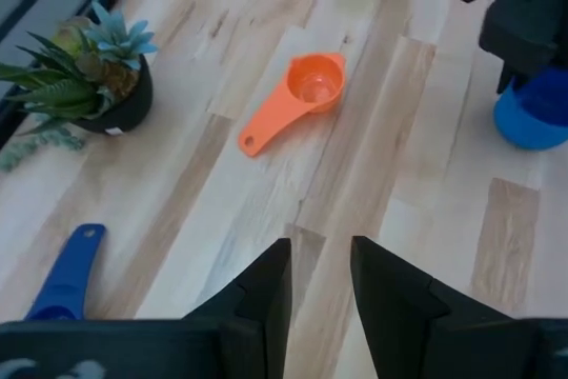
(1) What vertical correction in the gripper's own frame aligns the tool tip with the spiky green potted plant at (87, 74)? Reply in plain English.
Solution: Move 0.053 meters up.
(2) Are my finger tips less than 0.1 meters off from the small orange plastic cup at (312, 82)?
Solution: No.
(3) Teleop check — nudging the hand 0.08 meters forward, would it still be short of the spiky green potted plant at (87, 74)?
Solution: Yes.
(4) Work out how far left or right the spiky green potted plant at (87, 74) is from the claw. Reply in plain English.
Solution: Just about 0.174 meters to the left.
